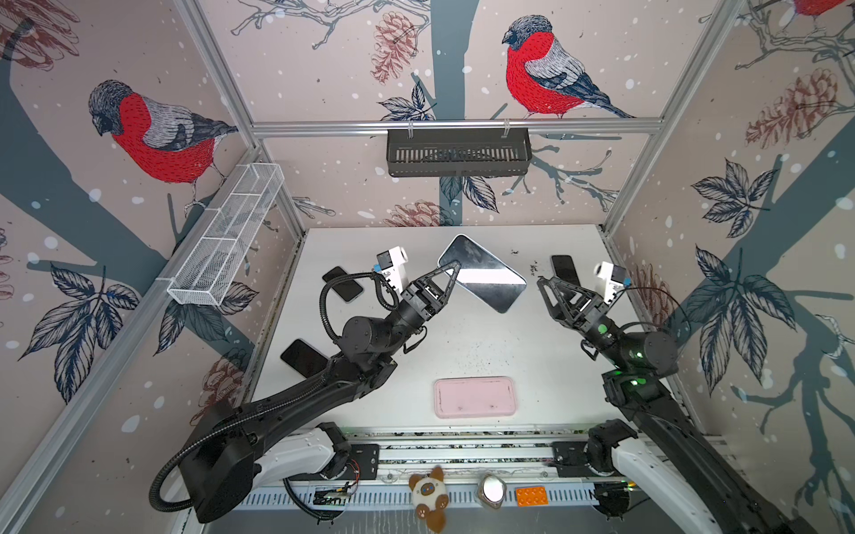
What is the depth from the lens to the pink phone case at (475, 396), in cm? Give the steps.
Edges: (474, 376), (476, 415)
Actual size ~ 9.3 cm
Size in pixels = sqrt((476 - 474)**2 + (415 - 376)**2) = 39 px
Focal length ~ 320 px
Distance = focal length * actual size / size in pixels = 320 * 9.3 / 39 = 76.3 cm
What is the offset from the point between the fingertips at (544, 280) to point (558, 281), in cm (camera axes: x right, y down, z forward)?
1.1, -0.1, -3.9
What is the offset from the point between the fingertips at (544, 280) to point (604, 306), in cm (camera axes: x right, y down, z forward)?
8.3, 4.2, -5.7
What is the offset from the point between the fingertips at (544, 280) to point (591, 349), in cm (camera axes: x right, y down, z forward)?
8.0, 12.8, -1.5
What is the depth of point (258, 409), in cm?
44.4
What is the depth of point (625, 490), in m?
0.702
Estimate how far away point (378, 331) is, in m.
0.515
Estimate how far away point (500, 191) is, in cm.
118.8
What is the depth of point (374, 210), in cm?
124.3
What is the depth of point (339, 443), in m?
0.650
